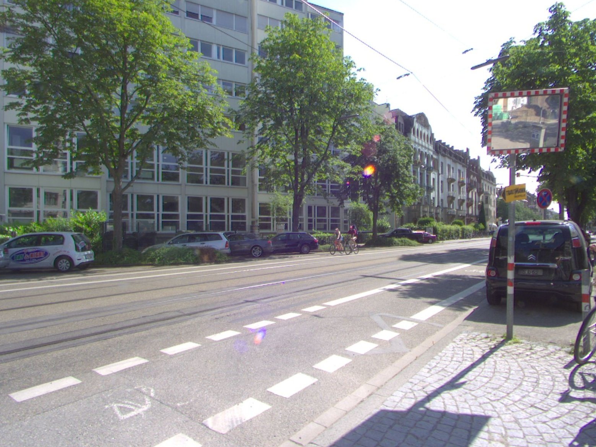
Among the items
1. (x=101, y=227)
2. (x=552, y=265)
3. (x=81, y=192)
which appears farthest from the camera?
(x=81, y=192)

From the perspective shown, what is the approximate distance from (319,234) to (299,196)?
36.1ft

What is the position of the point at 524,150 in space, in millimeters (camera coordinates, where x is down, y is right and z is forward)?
(-842, 2706, 4400)

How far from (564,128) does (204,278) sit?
959cm

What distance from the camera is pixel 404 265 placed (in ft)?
50.0

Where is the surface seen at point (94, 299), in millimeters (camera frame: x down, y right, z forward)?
(1486, -4112, 7742)

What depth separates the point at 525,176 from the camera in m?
31.6

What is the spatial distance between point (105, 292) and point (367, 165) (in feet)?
93.1

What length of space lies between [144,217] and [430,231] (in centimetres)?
3678

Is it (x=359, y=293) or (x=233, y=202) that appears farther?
(x=233, y=202)

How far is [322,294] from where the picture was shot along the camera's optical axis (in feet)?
27.3

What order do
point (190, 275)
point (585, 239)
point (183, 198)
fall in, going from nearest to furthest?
1. point (585, 239)
2. point (190, 275)
3. point (183, 198)

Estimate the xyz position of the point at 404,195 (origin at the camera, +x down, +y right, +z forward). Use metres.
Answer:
(-2.89, 11.58, 40.27)

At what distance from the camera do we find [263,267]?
1452cm

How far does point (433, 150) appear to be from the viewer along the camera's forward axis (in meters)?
66.2

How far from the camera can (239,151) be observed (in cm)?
3230

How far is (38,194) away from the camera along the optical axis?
81.5 ft

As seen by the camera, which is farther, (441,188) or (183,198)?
(441,188)

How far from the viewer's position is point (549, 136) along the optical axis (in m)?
7.90

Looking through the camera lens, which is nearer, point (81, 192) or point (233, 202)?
point (81, 192)

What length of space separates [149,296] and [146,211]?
22669 mm

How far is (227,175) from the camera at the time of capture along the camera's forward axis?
31901mm

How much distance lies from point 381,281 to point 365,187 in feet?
81.0
